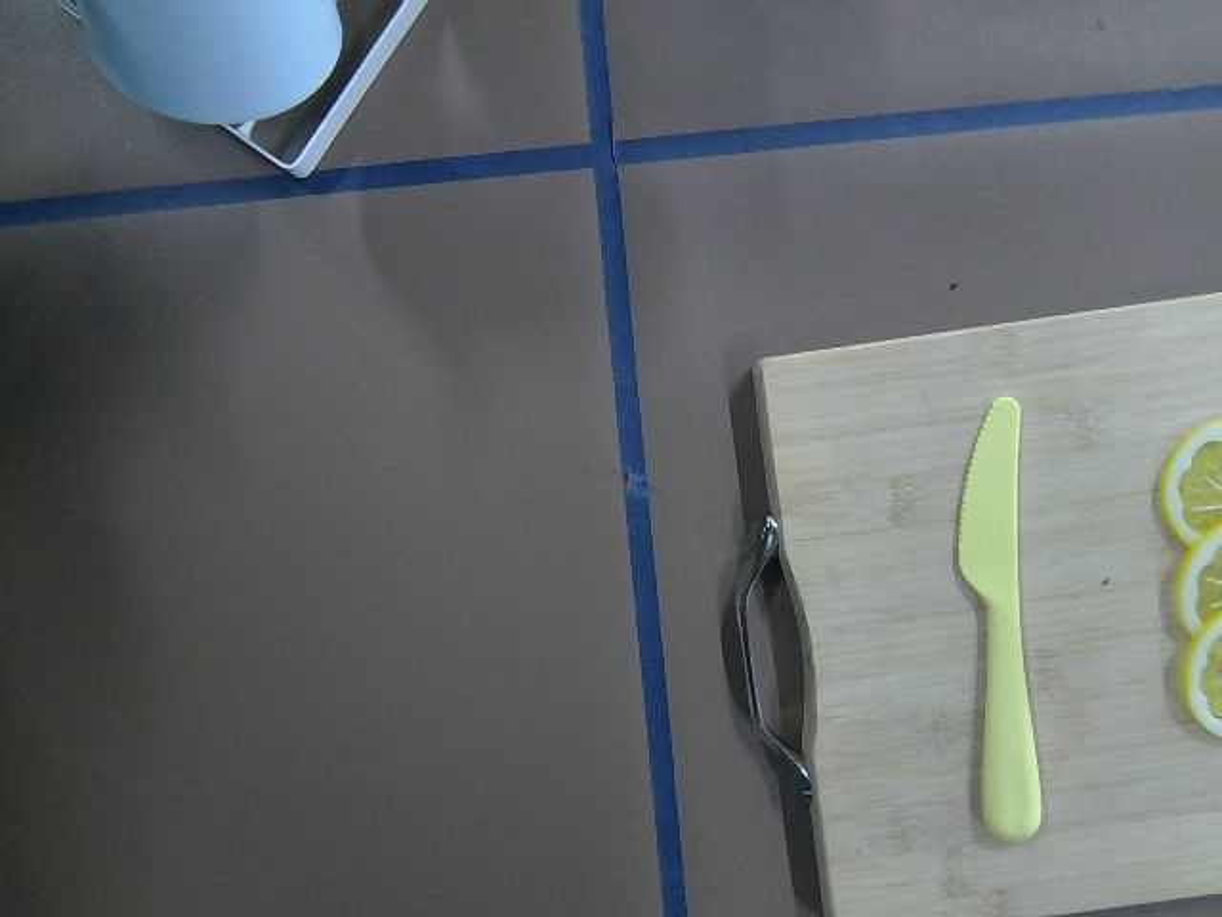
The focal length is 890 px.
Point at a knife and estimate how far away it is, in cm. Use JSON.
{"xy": [1003, 610], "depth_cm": 35.4}
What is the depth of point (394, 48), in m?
0.362
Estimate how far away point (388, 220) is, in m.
0.364
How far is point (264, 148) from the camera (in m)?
0.359
